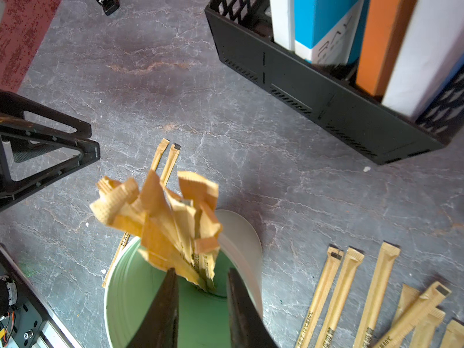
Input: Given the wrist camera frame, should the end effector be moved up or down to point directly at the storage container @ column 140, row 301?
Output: Down
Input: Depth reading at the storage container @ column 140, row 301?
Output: ~16.9 centimetres
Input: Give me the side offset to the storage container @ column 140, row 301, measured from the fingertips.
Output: Left: 5.6 centimetres
